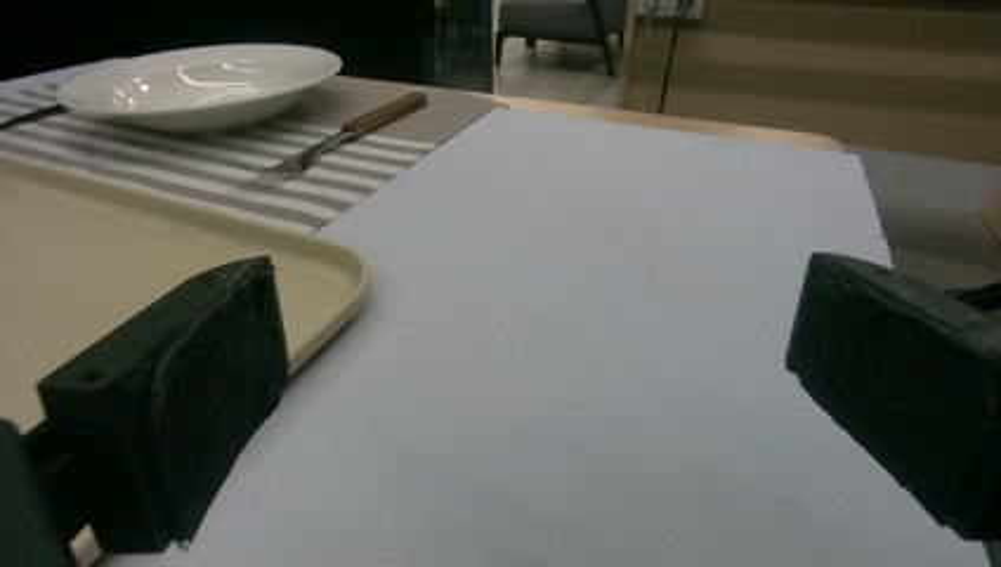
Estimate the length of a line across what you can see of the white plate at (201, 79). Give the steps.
Real span ≈ 19.7 cm
Opposite edges: (60, 88), (310, 88)
Span in the image = 310 - 60 = 250 px
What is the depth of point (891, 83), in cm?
122.0
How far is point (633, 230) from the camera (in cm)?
28.3
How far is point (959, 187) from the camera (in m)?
1.934
